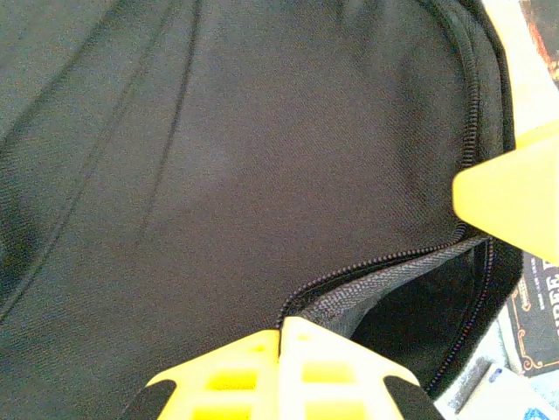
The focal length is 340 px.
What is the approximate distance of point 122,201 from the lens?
19.9cm

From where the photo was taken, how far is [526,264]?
28.5 centimetres

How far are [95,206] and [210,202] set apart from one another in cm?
6.6

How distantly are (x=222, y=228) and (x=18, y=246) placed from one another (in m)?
0.111

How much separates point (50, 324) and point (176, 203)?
0.303ft

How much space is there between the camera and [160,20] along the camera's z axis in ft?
0.684

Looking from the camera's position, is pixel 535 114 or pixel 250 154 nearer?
pixel 250 154

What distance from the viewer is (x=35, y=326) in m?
0.181

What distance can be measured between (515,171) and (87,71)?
0.700ft

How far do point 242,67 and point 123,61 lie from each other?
0.070 metres

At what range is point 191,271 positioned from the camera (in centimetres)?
19.5

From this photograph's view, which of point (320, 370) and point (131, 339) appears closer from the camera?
point (320, 370)

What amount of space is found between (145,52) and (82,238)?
0.115 m

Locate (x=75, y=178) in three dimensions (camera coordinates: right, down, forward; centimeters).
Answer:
(-11.5, -1.8, 19.6)

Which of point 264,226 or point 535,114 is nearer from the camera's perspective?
point 264,226

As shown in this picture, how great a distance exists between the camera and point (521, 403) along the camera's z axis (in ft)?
0.857

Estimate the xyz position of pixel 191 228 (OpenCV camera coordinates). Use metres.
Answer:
(-0.048, 0.010, 0.199)

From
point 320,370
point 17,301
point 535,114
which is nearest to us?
point 320,370

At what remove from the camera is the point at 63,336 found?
0.181 m

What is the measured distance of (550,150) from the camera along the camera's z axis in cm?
8.5

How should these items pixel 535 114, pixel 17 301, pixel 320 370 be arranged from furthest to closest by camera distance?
pixel 535 114
pixel 17 301
pixel 320 370

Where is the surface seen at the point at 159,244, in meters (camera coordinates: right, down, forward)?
(-0.067, 0.019, 0.199)

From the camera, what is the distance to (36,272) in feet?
0.613
